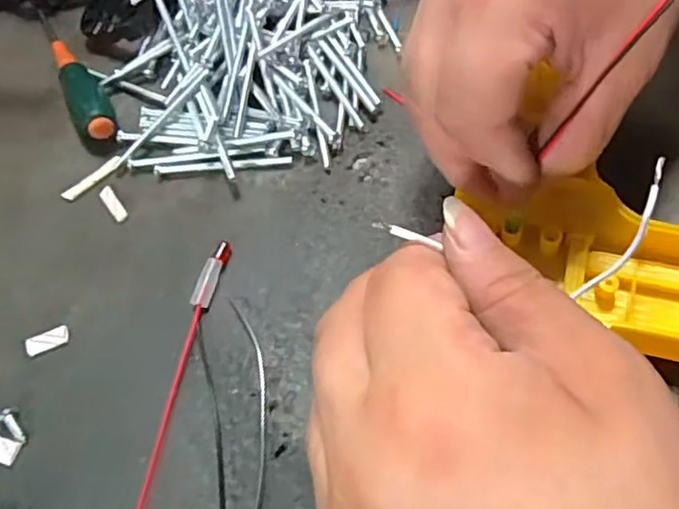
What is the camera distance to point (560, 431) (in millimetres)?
115

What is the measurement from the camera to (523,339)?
140mm

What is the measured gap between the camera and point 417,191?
245mm

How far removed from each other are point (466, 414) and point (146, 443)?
15.0 cm

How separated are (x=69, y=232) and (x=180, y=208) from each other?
4.7 centimetres

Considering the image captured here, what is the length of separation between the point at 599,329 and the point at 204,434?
5.75 inches

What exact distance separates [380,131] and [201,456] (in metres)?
0.145

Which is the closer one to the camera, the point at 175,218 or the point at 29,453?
the point at 29,453

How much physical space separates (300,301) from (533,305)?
11.6 centimetres

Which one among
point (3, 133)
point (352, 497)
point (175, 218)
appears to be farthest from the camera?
point (3, 133)

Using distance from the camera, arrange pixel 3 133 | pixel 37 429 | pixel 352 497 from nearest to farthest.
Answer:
pixel 352 497
pixel 37 429
pixel 3 133

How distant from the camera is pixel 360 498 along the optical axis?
126 millimetres

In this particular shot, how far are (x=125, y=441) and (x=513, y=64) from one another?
0.183 meters

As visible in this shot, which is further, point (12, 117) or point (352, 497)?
point (12, 117)

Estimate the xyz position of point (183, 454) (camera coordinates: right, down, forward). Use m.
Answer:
(-0.051, 0.067, 0.225)

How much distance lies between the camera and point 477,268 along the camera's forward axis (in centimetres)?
15.3

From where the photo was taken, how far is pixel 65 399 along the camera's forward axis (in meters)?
0.245

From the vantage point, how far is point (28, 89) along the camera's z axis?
32.6 centimetres

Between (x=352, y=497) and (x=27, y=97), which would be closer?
(x=352, y=497)

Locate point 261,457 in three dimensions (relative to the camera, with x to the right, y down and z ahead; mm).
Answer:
(-24, 67, 219)

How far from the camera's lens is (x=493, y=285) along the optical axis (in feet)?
0.489

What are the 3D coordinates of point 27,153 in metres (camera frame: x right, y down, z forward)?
(-0.142, -0.048, 0.304)

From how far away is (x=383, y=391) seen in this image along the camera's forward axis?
12.7cm
